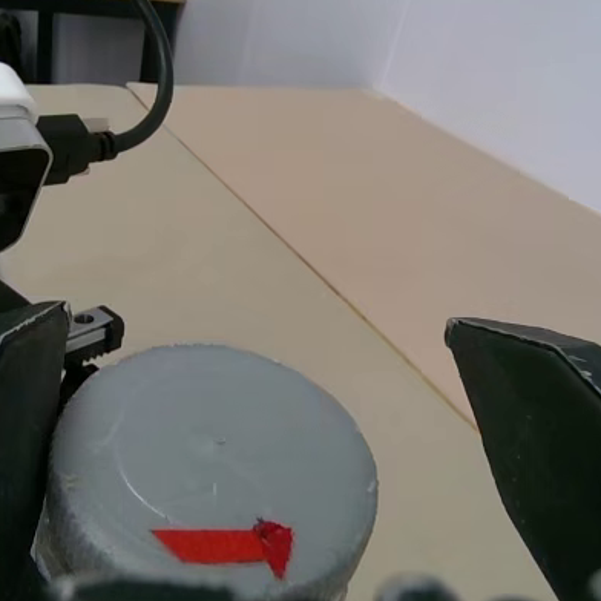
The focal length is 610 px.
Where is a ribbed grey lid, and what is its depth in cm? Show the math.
Location: (218, 474)
Edges: (53, 448), (378, 494)
Span in the image = sqrt((378 - 53)^2 + (494 - 448)^2) = 328 px
Physical span ≈ 4.3 cm
Depth = focal length * physical span / span in the image = 610 * 4.3 / 328 = 8.0 cm
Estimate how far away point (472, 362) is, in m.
0.09
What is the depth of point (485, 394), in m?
0.09
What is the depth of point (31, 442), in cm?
8.0
